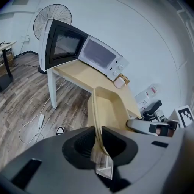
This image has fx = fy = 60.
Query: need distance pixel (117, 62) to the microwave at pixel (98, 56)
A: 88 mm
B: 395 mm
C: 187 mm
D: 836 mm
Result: C
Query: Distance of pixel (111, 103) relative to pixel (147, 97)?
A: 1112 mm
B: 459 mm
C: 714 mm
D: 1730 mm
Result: D
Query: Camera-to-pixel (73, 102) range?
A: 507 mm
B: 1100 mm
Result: B
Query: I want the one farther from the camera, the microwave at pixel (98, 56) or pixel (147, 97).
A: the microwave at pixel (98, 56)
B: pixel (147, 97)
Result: B
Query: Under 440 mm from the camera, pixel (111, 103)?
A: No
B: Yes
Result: B
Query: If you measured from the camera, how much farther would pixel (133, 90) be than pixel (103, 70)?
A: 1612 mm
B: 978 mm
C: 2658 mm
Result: B
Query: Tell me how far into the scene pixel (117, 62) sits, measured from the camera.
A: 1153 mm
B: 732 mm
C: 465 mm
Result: C
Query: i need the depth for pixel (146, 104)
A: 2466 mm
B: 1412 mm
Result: B
